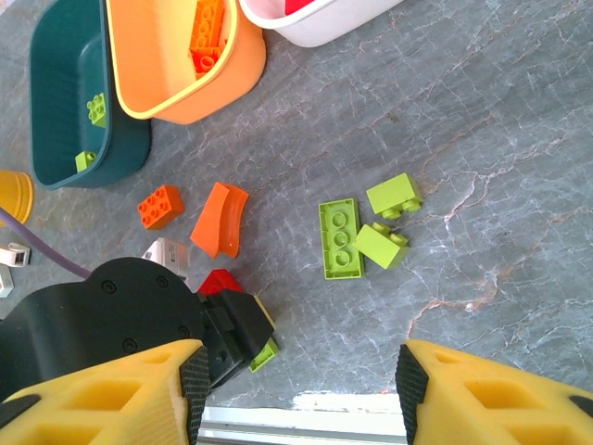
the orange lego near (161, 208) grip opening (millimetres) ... 36
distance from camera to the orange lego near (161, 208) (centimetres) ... 39.4
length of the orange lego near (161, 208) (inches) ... 2.1
